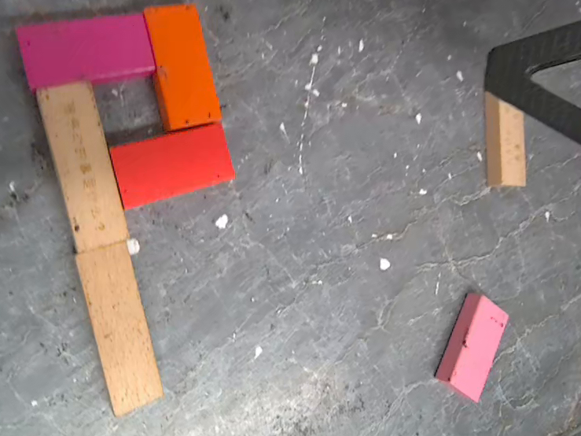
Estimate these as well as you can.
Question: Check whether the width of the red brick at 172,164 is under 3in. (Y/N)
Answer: Y

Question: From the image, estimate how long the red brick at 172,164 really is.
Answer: 2.3in

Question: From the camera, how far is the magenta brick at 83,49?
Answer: 10.1in

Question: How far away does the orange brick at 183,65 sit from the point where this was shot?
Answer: 11.0in

